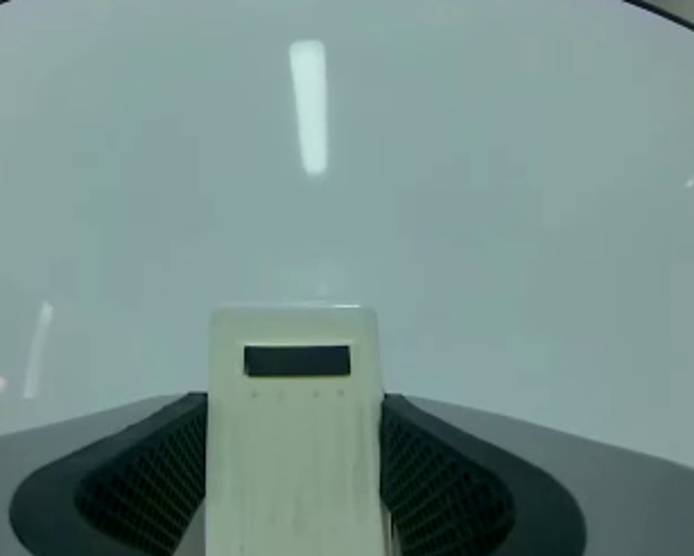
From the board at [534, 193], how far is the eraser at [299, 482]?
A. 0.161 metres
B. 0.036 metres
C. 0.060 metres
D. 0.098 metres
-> A
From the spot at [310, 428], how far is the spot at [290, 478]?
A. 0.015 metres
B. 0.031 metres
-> A
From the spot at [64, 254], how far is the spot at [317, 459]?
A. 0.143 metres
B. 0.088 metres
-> A
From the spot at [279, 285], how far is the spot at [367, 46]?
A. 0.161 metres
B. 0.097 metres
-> A
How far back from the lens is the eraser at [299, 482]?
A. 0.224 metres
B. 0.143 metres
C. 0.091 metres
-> C
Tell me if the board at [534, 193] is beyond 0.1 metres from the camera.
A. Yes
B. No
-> A
